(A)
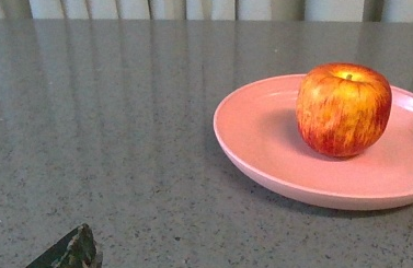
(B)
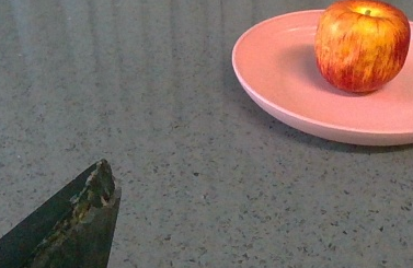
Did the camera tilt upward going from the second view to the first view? Yes.
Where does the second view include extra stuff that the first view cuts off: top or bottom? Bottom.
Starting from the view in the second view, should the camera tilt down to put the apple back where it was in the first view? No.
